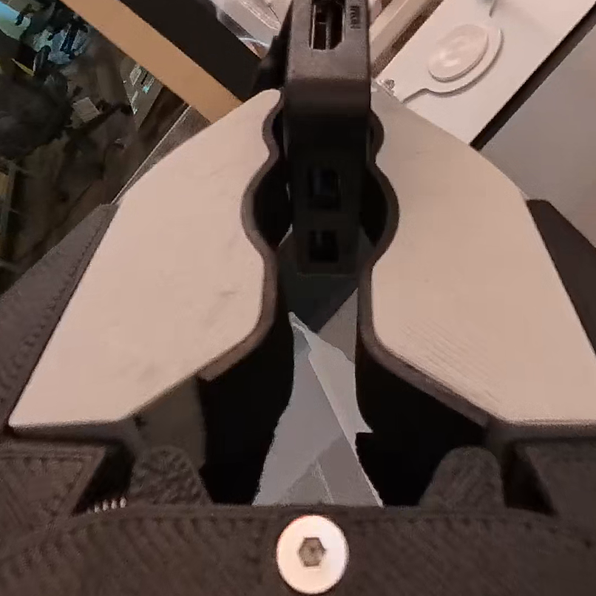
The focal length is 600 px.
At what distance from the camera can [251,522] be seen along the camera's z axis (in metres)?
0.06

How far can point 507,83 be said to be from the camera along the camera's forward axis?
450 mm

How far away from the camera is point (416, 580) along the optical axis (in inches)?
2.20

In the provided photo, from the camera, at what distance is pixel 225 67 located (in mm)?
386

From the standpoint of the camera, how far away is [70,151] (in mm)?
3679
